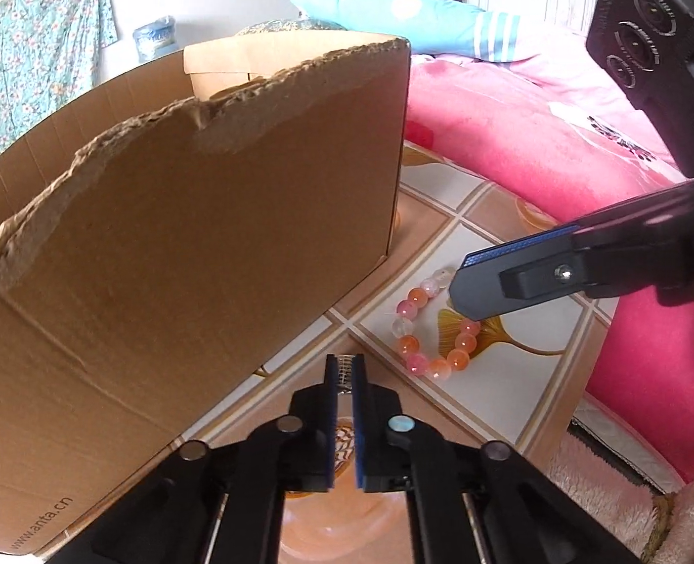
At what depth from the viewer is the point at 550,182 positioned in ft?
0.652

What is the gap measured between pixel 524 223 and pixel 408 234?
80 millimetres

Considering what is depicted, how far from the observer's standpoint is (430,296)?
0.151m

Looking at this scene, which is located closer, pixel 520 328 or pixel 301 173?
pixel 301 173

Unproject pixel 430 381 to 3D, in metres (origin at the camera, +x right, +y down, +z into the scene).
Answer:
(0.037, 0.043, 0.127)

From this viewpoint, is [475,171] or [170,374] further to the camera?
[475,171]

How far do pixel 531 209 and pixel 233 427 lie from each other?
22.0 cm

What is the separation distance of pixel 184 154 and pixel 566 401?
6.84 inches

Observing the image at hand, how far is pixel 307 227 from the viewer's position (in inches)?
4.06

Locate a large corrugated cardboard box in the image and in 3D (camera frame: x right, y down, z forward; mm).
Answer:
(181, 230), at (-39, -12, 65)

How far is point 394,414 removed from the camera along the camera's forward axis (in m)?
0.083

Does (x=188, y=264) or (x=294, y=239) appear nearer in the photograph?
(x=188, y=264)

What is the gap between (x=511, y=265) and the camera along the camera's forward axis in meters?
0.086

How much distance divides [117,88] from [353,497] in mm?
307

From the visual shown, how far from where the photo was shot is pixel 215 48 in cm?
15.3

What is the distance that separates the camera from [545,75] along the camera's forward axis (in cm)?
37.4

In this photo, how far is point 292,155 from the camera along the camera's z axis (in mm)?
79

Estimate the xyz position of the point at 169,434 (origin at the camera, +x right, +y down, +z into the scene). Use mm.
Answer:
(-74, 63, 102)
